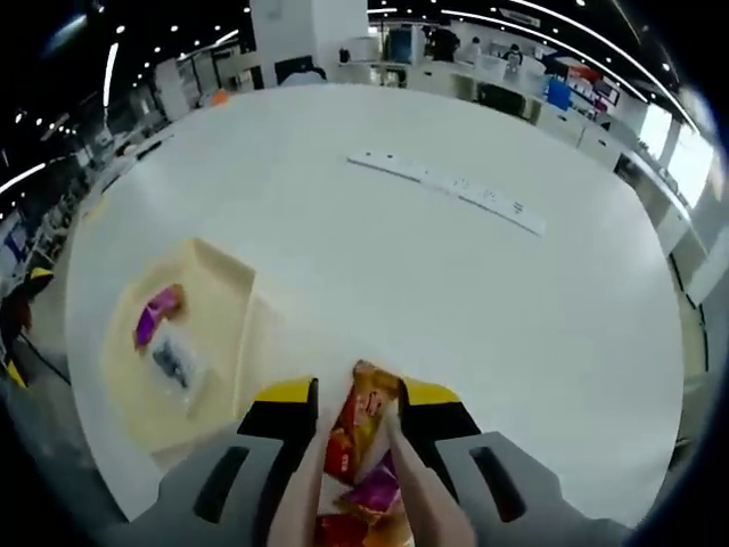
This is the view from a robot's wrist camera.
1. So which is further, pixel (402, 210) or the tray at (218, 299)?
pixel (402, 210)
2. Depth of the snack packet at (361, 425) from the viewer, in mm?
133 mm
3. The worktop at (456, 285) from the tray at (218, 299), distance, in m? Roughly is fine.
0.22 m
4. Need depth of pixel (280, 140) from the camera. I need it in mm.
416 mm
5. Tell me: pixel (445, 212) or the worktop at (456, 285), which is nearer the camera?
the worktop at (456, 285)
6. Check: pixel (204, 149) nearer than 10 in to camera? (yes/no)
no
